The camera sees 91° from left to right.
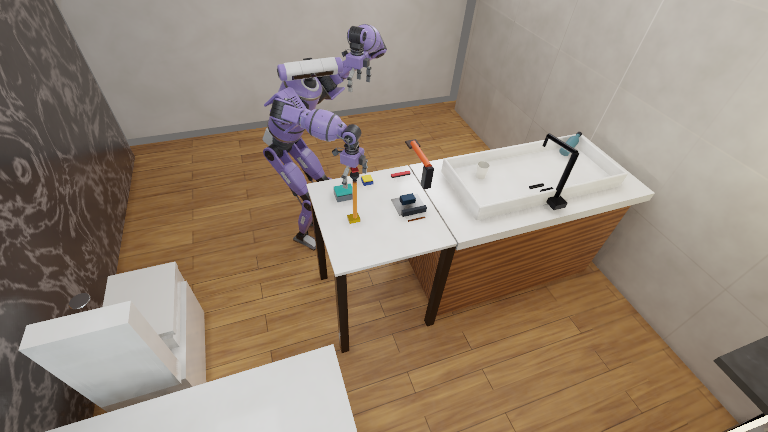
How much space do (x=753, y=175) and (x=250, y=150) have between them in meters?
3.690

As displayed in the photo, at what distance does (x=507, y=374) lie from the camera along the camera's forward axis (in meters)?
2.296

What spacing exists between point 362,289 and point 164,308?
121.8 centimetres

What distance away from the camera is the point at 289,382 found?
5.446ft

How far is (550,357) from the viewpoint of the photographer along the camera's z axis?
2.385 metres

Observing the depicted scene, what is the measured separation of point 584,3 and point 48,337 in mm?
3379

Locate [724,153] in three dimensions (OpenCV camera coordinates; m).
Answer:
(1.761, -0.323, 1.952)

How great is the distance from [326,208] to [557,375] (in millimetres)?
1727

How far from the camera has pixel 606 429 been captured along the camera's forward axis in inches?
82.92

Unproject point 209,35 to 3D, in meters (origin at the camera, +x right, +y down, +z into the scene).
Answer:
(-1.566, -1.620, 3.387)

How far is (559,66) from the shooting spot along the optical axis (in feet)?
9.371

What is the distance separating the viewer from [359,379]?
2.233 m

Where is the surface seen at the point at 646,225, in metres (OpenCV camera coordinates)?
(1.705, 0.062, 2.451)

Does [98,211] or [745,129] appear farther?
[98,211]

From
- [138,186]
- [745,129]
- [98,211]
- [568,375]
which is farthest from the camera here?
[138,186]

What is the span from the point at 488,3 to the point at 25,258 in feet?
12.561

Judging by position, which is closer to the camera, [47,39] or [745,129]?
[745,129]

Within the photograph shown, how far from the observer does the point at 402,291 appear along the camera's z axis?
2676 mm

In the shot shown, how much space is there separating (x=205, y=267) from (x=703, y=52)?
129.22 inches

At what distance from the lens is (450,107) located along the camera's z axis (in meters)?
4.523

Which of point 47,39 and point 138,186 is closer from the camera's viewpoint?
point 47,39

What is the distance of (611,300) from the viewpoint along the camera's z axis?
2707 mm

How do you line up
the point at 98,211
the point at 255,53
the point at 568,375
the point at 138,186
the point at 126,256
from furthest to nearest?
the point at 255,53
the point at 138,186
the point at 126,256
the point at 98,211
the point at 568,375
